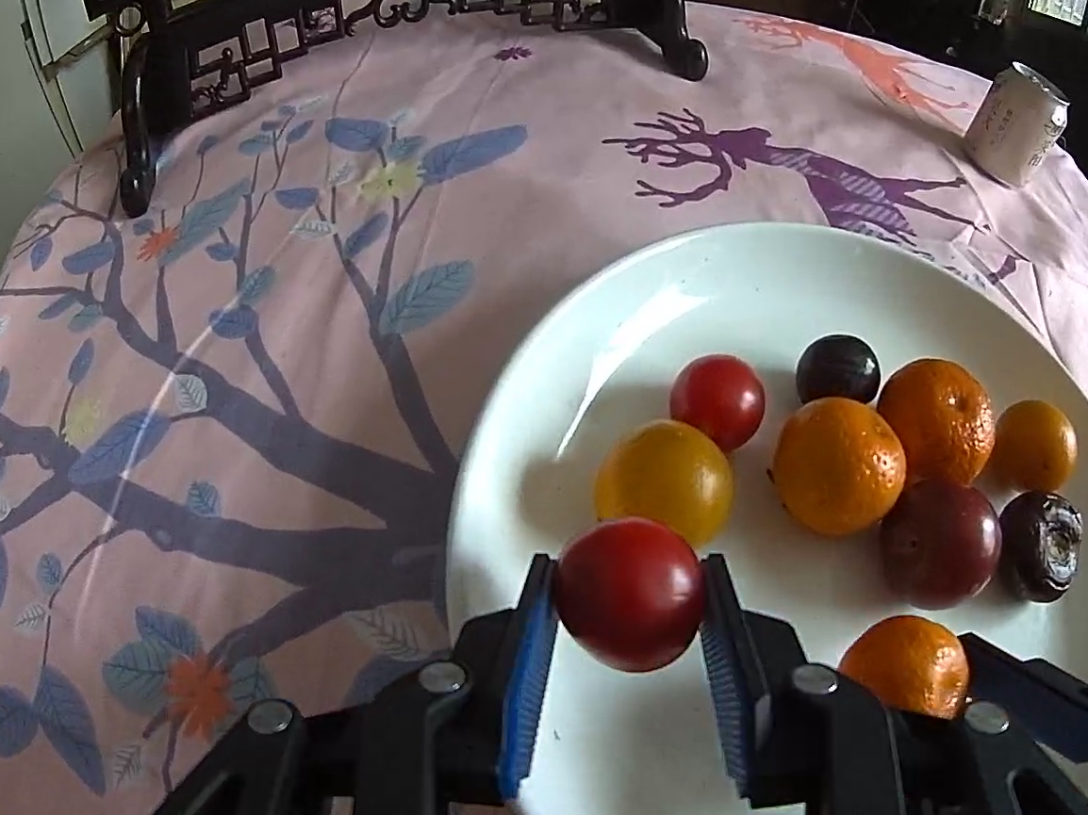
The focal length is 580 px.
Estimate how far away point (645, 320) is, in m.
0.189
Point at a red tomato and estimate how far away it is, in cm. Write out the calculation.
Pixel: (627, 587)
Edges: (577, 537), (687, 647)
Span in pixels = √((687 − 577)² + (647 − 537)²) = 156 px
Physical span ≈ 3.1 cm
Distance = focal length × physical span ÷ span in pixels = 580 × 3.1 ÷ 156 = 11.5 cm
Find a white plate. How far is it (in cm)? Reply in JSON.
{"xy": [627, 795], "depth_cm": 12.3}
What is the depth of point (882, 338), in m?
0.216
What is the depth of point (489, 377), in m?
0.196
